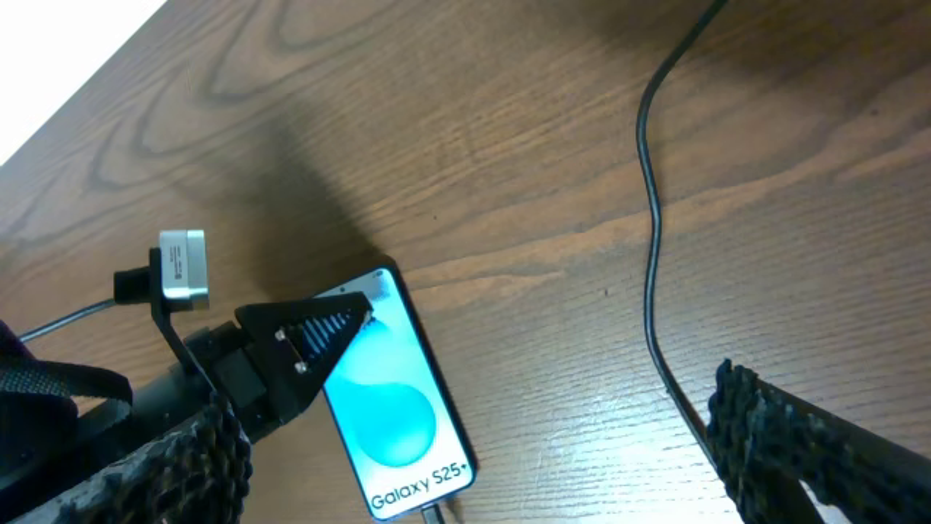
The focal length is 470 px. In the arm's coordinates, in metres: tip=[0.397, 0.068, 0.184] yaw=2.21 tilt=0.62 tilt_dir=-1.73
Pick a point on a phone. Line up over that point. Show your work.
Phone: pixel (402, 434)
Where the gripper would land: (614, 322)
Gap right in the picture ≈ -0.139 m
Gap up in the picture ≈ -0.085 m
Picture right, in the arm's axes = (cos(yaw), sin(yaw)) = (cos(2.21), sin(2.21)) = (-0.597, 0.803)
Picture up, in the arm's axes = (-sin(yaw), cos(yaw)) = (-0.803, -0.597)
Move = gap right × picture right + gap up × picture up = -0.139 × (-0.597, 0.803) + (-0.085) × (-0.803, -0.597) = (0.151, -0.061) m
Target = tip + move = (0.397, 0.068) + (0.151, -0.061) = (0.548, 0.007) m
Length of the move = √(0.151² + (-0.061)²) = 0.163 m
Lined up before moving (within 0.02 m)? 0.163 ≥ 0.02, so no
